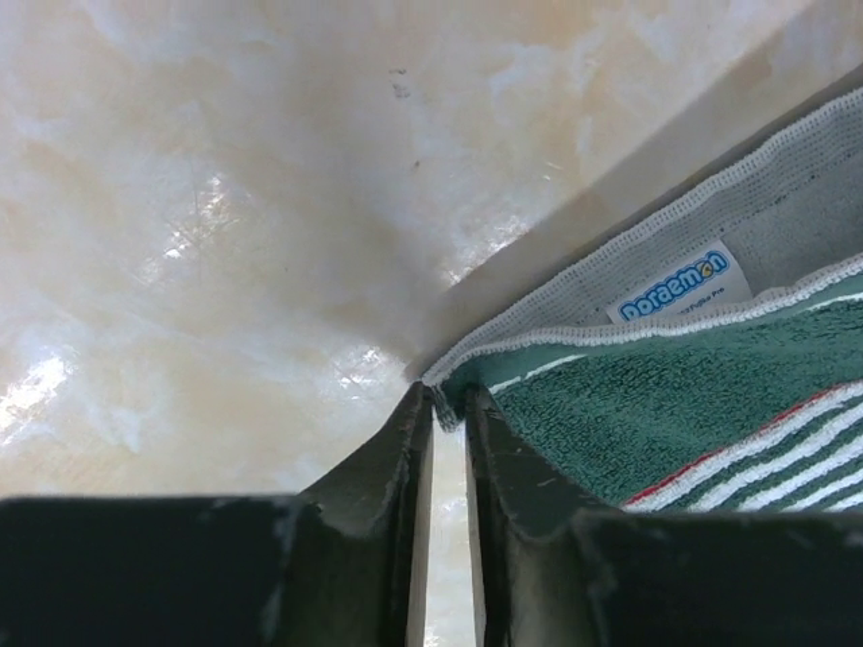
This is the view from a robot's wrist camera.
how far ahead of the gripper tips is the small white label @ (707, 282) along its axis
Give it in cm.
2.5 centimetres
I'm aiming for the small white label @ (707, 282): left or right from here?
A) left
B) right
B
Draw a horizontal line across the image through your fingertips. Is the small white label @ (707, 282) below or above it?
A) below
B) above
B
